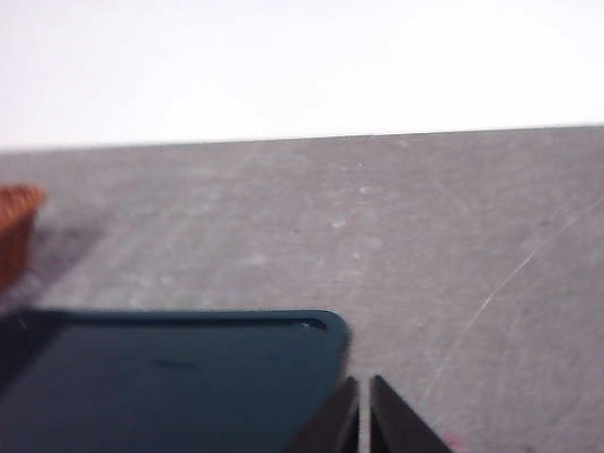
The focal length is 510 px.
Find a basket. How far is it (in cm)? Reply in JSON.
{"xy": [14, 230], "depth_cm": 40.7}
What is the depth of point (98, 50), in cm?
69.1
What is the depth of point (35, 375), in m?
0.329
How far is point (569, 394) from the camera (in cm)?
28.6
